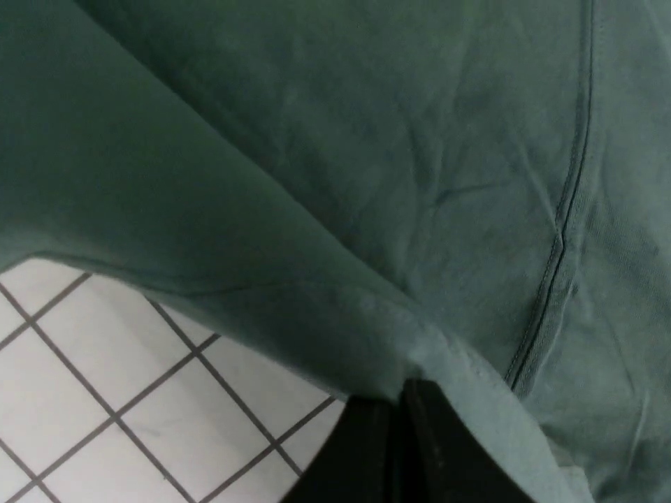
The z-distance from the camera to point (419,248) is 241 mm.
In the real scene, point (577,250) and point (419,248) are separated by 62 mm, point to point.
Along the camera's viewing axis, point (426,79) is 235 mm out.
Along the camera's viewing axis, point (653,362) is 245 mm out.
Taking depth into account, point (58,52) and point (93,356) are 108 mm apart.
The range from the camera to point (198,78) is 232 mm.
